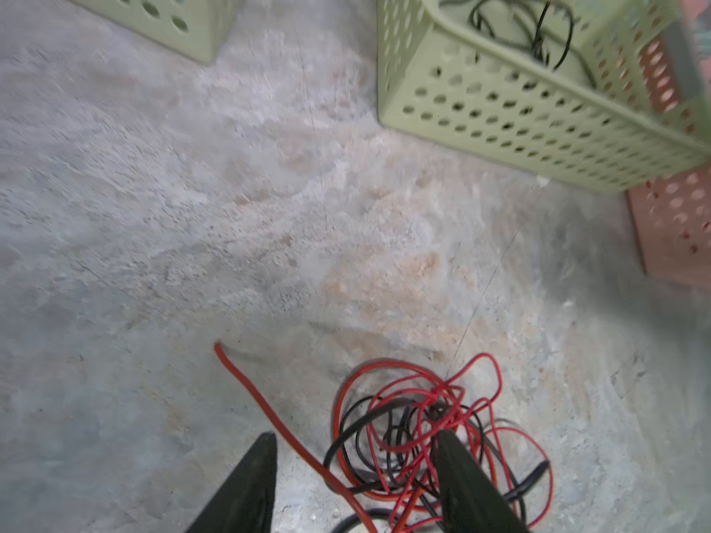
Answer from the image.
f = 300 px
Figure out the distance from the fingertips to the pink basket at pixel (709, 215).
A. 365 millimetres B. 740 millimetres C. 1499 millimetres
A

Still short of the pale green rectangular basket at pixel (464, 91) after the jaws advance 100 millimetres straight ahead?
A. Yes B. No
A

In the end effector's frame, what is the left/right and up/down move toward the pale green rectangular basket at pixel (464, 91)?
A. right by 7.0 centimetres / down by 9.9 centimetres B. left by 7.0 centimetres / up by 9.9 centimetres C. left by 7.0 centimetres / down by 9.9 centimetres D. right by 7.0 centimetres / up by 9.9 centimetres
D

